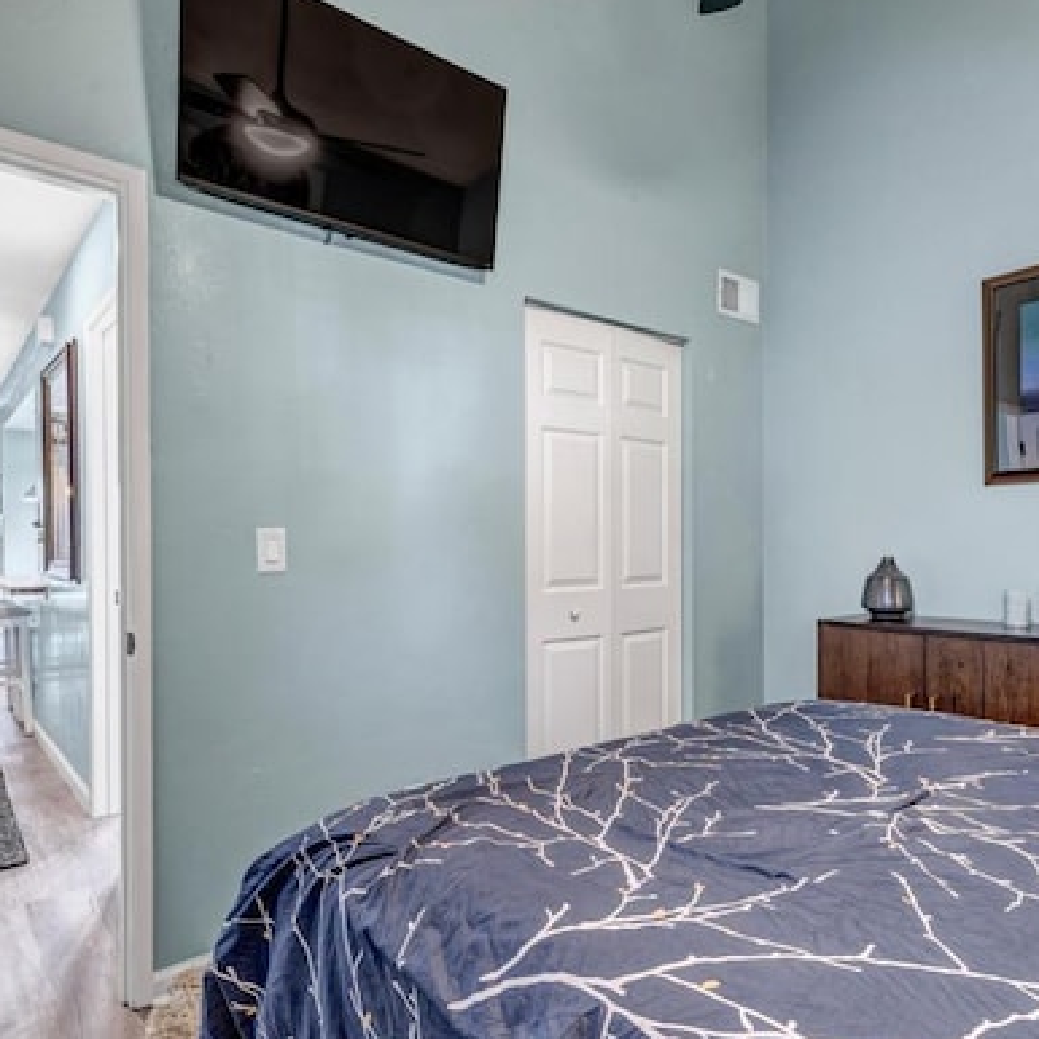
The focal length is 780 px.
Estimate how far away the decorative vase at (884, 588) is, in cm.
287.7
